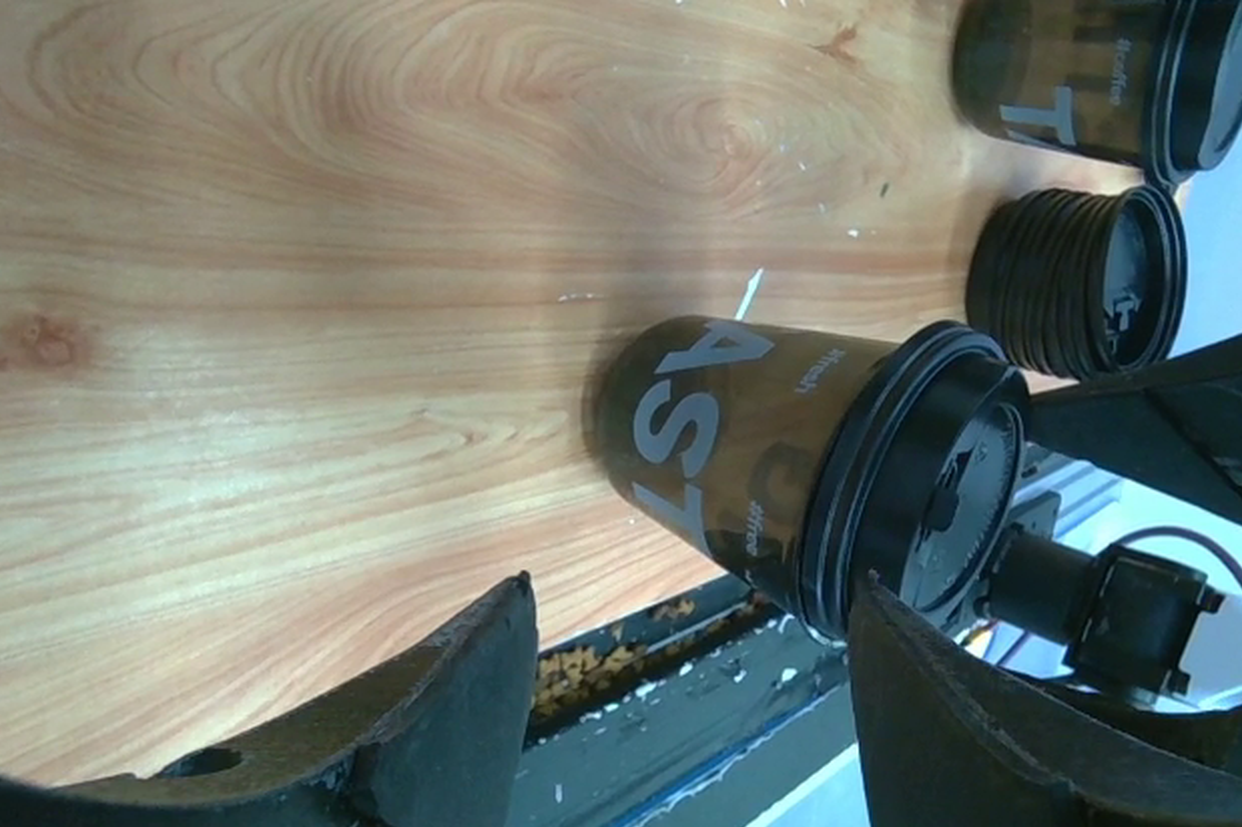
What's the depth to the cup at 811,446, in cm? Answer: ~20.7 cm
Give me the width of the cup at 811,446, please. In cm, please. Answer: ~7.8 cm
Longest side of the cup at 811,446 — how long, in cm? Answer: ~11.9 cm
The top lid at 1200,85 and the cup at 811,446: distance, in cm? Answer: ~21.8 cm
